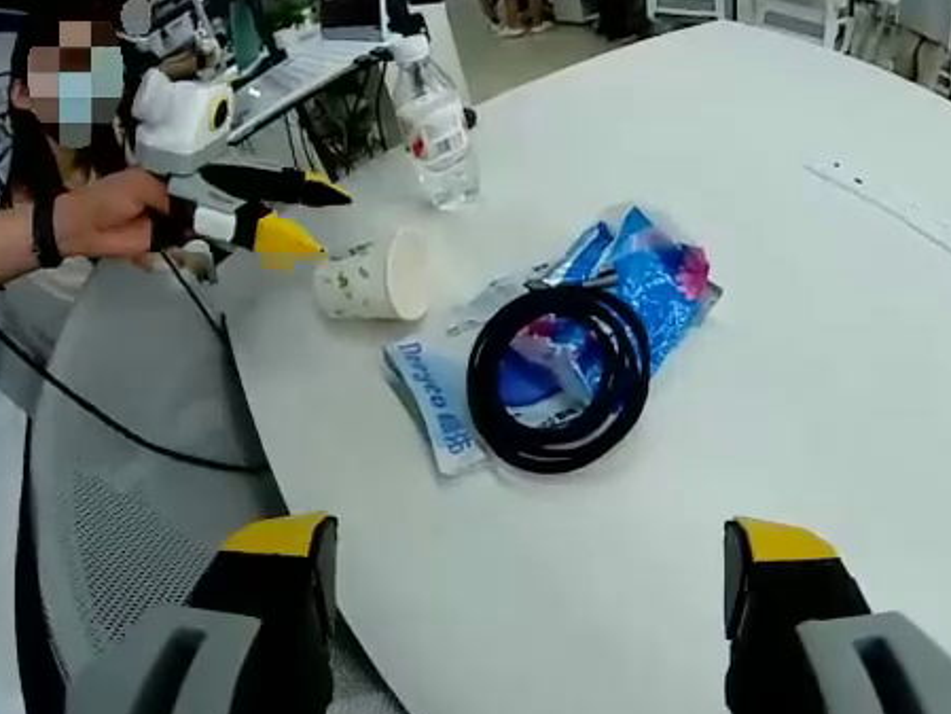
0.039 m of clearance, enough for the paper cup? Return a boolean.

false

